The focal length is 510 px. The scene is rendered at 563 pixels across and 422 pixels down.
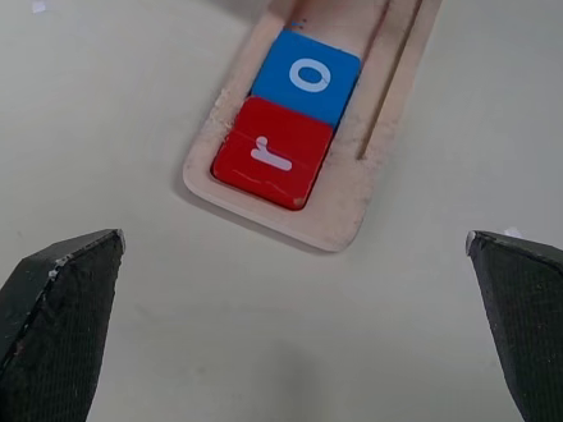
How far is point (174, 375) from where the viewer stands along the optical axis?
0.142 metres

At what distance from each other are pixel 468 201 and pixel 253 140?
76mm

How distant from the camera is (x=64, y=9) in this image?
18.5 centimetres

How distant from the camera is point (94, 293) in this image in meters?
0.083

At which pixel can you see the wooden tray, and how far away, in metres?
(393,58), 0.189 metres

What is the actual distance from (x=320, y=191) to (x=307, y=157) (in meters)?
0.011

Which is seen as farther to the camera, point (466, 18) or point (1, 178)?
point (466, 18)

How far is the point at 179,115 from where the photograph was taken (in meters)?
0.174

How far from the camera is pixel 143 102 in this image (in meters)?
0.174

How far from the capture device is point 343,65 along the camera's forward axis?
0.177 metres

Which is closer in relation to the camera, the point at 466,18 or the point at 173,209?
the point at 173,209

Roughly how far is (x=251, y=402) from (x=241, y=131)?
82 mm

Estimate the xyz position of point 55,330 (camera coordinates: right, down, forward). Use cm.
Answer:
(-3.1, 1.7, 6.8)

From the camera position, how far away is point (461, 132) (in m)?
0.184

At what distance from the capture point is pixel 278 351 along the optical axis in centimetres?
14.8

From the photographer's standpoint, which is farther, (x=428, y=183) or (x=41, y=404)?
(x=428, y=183)

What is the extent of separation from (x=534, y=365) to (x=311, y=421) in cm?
7.7

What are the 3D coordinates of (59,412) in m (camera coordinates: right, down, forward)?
(-0.031, 0.028, 0.068)
